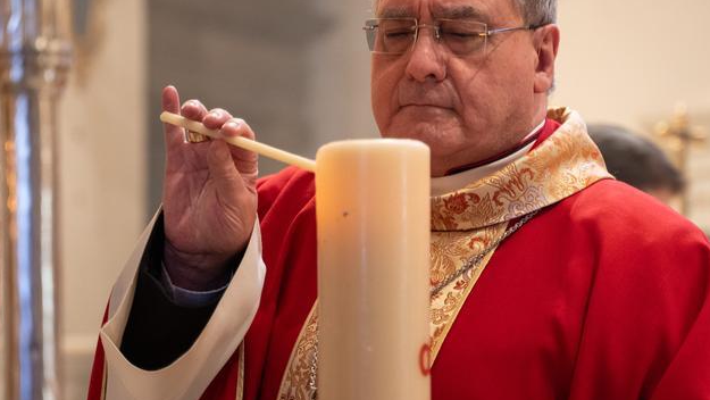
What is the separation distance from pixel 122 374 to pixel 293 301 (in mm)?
756

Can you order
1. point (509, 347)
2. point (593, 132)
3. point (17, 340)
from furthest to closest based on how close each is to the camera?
1. point (593, 132)
2. point (509, 347)
3. point (17, 340)

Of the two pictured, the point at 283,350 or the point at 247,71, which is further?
the point at 247,71

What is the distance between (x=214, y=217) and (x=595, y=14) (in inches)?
480

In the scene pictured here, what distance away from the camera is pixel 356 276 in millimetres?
2754

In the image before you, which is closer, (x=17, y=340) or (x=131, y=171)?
(x=17, y=340)

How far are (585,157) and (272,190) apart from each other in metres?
0.75

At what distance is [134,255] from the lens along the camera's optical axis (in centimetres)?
449

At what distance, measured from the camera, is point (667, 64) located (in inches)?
631

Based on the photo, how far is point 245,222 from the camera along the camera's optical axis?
4.43 m

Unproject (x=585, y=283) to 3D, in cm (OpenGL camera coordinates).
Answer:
(42, -15, -462)

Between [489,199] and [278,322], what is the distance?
484 mm

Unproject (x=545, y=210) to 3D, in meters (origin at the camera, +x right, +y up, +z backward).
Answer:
(0.38, -0.02, -5.03)

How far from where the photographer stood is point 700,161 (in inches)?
601

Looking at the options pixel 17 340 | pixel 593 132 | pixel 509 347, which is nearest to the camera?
pixel 17 340

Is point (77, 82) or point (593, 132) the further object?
point (77, 82)

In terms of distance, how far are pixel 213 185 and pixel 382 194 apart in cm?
163

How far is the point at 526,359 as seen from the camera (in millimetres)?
4460

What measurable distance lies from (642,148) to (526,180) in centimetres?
359

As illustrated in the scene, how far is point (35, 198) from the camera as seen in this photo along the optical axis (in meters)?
1.90

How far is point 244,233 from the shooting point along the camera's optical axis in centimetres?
444

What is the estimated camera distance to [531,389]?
442cm

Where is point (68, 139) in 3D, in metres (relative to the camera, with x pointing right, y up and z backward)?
(-1.73, 0.37, -15.15)
